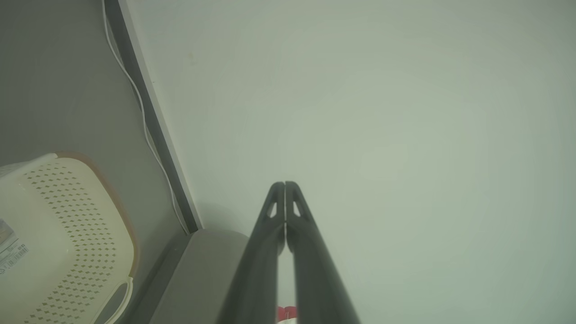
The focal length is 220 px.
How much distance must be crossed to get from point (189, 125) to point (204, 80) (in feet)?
0.524

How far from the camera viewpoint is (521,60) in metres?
0.582

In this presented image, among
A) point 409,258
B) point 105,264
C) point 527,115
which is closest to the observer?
point 105,264

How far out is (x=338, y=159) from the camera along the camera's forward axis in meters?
0.758

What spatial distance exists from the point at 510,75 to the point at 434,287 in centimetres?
97.8

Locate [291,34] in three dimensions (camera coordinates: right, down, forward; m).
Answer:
(0.003, -0.368, 0.578)

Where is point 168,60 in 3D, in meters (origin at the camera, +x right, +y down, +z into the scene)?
(-0.355, -0.326, 0.622)

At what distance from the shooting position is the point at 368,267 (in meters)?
1.026

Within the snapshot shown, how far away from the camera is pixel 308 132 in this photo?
28.13 inches

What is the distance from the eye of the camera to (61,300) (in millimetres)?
378

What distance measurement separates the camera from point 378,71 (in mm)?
616

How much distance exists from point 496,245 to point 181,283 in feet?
4.024

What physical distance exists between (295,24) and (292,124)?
27.3 cm

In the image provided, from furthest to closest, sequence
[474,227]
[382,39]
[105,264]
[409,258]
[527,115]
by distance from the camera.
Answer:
[409,258]
[474,227]
[527,115]
[382,39]
[105,264]

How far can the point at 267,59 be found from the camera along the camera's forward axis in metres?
0.610

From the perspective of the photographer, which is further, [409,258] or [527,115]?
[409,258]

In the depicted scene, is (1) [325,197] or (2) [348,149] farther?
(1) [325,197]

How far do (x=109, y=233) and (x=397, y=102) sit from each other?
2.633 ft

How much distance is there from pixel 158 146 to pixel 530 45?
1.176 meters

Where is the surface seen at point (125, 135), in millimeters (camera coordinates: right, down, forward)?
(-484, -108, 625)

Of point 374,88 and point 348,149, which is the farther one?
point 348,149

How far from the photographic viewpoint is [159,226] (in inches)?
29.54

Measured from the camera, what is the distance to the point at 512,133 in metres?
0.680
